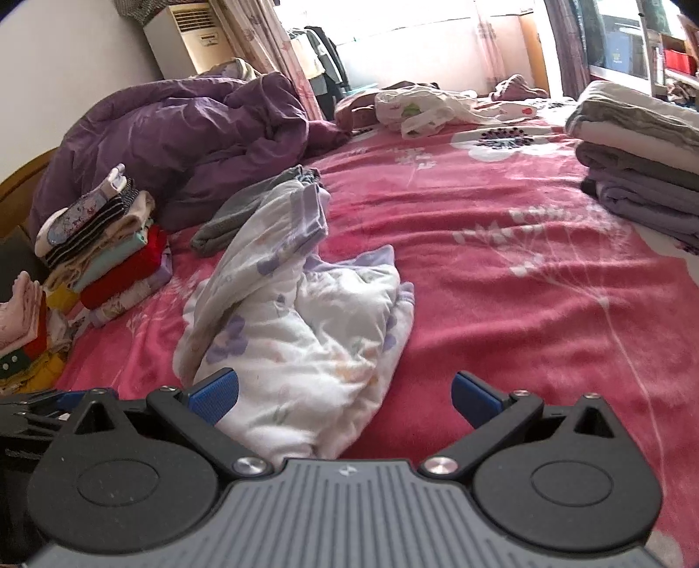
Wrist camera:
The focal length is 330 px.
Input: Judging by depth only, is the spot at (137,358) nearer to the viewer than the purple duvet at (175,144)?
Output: yes
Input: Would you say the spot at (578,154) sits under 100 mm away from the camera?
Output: no
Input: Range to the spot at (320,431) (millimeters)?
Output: Around 170 mm.
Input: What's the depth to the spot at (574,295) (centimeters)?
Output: Maybe 22.6 cm.
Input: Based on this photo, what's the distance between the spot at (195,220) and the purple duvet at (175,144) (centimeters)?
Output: Close to 19.7 cm.
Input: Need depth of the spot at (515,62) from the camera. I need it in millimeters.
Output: Around 2268 mm.
